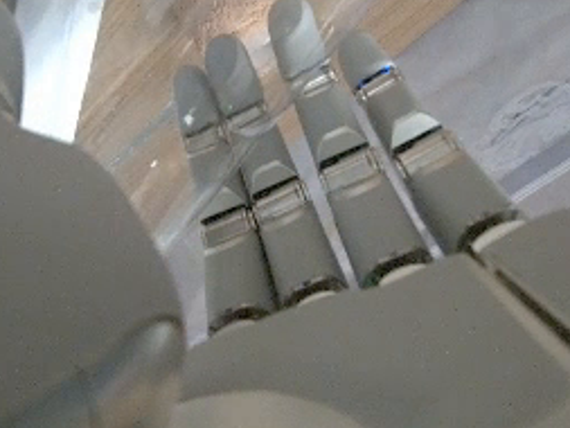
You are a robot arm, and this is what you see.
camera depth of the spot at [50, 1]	0.227 m
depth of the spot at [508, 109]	0.566 m
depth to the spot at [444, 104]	0.590 m
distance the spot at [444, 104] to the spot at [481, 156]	0.068 m
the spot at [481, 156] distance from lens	0.574 m
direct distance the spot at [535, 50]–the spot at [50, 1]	0.515 m
